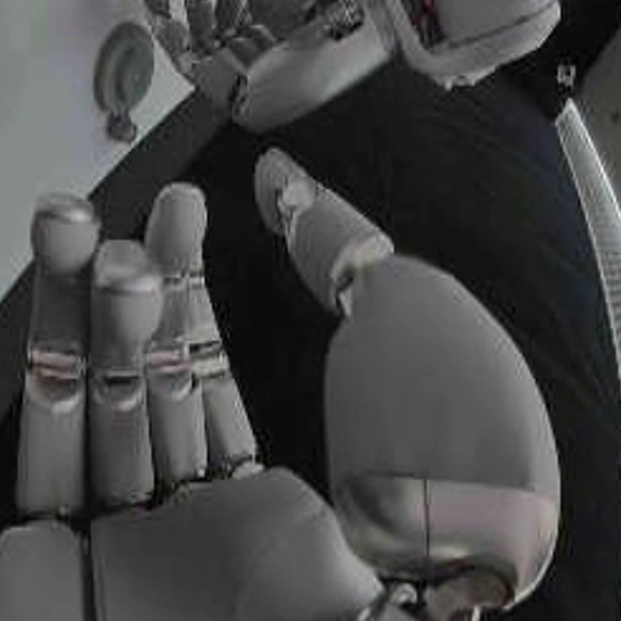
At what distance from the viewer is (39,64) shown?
0.128 m

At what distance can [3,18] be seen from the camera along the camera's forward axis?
9.2 cm

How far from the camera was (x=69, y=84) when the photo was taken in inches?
6.24

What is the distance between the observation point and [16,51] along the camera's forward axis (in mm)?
109

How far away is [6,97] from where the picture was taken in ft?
0.381

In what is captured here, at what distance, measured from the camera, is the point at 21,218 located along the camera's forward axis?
16.6 centimetres

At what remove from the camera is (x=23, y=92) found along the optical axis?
12.7 cm

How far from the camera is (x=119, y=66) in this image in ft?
0.598

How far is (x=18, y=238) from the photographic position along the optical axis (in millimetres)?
170
